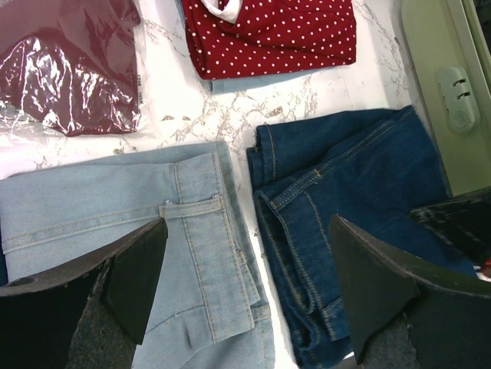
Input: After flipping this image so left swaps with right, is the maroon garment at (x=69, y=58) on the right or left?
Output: right
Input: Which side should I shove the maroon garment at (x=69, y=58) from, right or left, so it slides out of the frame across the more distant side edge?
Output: left
